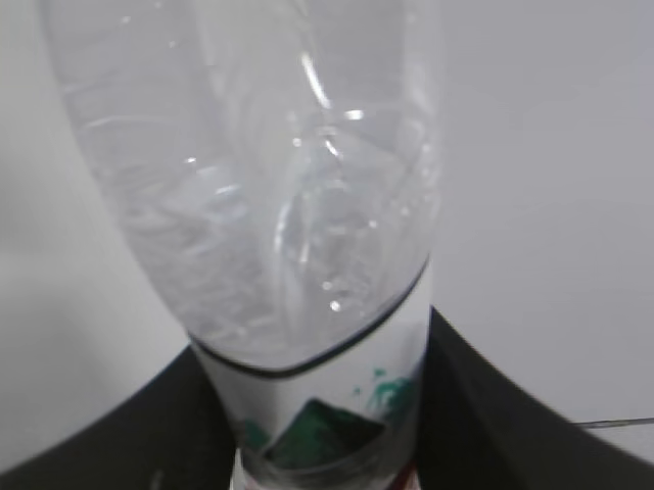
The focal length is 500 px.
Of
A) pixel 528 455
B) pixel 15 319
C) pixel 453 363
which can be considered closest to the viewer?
pixel 528 455

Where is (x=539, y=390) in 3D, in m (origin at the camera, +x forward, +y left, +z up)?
(0.342, -0.142, -0.111)

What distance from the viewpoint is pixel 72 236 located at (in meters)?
0.22

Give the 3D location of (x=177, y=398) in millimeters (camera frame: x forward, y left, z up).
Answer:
(78, 23, -27)

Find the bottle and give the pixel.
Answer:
(267, 194)

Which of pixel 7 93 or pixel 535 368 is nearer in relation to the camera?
pixel 7 93

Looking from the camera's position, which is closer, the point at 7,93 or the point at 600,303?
the point at 7,93

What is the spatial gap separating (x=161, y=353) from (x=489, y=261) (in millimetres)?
226

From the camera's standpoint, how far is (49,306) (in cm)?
20.0

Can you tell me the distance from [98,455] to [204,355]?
3.1cm

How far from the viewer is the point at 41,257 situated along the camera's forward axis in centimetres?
20.0

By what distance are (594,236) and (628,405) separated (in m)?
0.12

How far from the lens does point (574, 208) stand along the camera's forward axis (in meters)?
0.35

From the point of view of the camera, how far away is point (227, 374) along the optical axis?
0.302 feet

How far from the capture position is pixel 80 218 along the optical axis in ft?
0.75

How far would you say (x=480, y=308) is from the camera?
1.161 ft

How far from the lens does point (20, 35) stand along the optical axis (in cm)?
20.8

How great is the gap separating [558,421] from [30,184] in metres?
0.20
